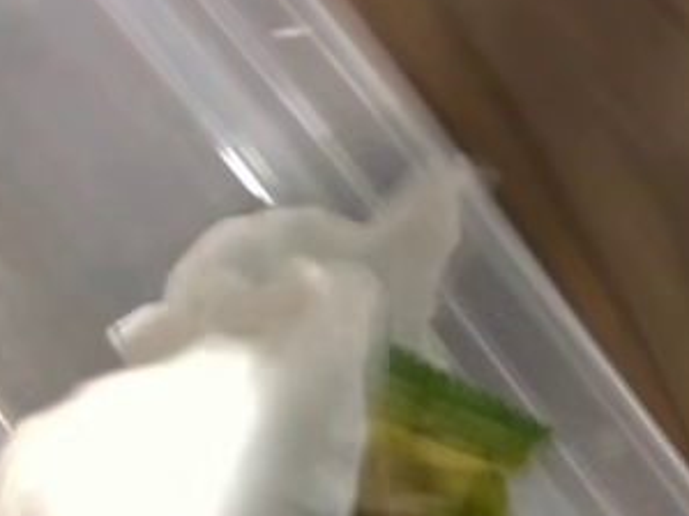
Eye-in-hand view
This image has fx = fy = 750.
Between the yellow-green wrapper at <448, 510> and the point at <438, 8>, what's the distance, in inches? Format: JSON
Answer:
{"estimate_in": 5.8}
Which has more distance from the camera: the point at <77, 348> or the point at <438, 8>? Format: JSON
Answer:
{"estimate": "point at <438, 8>"}
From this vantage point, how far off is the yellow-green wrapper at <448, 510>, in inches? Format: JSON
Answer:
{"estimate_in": 7.2}
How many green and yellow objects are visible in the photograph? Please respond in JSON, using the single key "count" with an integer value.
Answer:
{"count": 1}
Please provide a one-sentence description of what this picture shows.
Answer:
A crumpled white item resembling tissue or thin plastic lies beside a green and yellow object in a clear plastic container, with a brown surface visible outside it.
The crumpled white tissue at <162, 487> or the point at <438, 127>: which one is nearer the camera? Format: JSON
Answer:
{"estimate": "crumpled white tissue at <162, 487>"}
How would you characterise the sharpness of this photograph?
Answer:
Blurred and out of focus.
